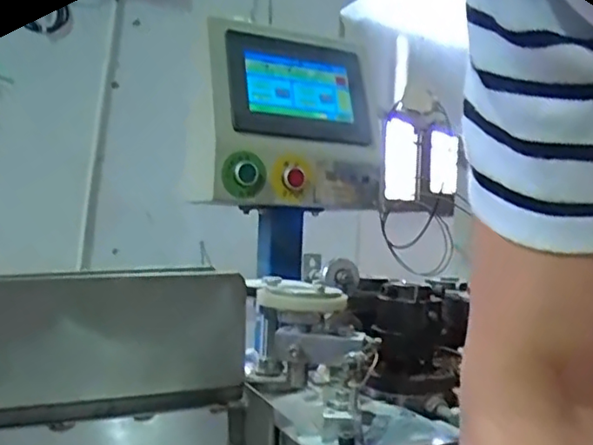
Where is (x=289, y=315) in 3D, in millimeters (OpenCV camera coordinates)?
(-6, 81, 547)

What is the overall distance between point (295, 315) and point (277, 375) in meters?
0.102

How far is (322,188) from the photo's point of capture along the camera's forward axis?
831 millimetres

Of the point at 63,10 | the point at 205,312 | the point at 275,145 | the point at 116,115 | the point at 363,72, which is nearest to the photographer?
the point at 205,312

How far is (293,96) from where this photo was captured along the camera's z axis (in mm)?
837

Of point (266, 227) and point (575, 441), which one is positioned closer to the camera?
point (575, 441)

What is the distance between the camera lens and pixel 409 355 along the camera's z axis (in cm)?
58.7

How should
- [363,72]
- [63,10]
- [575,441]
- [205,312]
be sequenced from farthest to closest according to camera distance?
[63,10] > [363,72] > [205,312] > [575,441]

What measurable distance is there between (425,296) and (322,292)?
0.115 metres

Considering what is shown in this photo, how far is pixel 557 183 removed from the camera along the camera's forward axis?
241mm

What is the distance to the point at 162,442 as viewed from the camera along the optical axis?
523 mm

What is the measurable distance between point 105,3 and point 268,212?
1.396 m

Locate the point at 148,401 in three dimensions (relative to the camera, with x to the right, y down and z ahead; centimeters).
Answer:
(-12.5, 15.0, 52.8)

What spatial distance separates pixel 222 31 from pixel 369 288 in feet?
1.344

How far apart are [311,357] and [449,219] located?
398 millimetres

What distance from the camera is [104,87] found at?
193.3 cm

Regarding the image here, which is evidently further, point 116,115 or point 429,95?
point 116,115

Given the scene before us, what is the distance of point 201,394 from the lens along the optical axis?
1.789 ft

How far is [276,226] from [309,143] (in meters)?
0.119

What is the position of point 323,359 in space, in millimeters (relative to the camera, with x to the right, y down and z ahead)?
(23, 118, 543)

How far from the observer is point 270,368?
628 millimetres

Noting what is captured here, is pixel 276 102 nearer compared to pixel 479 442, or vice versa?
pixel 479 442

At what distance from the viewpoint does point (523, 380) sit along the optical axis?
263 millimetres
